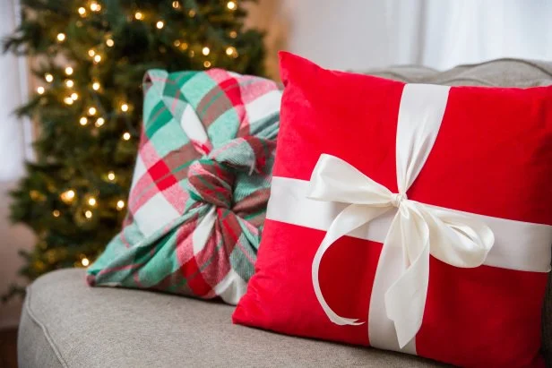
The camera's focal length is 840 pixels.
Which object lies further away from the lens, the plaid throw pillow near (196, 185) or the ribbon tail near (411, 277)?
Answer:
plaid throw pillow
